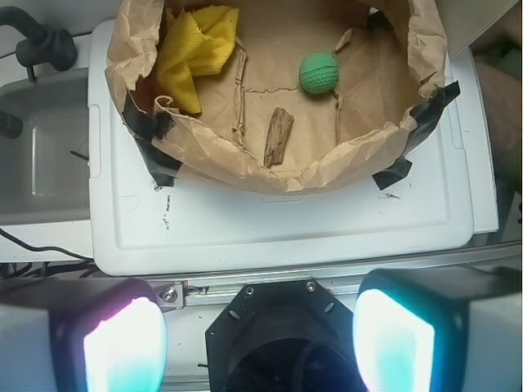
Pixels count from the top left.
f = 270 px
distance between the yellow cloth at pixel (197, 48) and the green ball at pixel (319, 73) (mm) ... 116
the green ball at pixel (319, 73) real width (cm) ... 3.8
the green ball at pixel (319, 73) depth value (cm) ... 25.4
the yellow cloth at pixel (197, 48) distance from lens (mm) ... 239
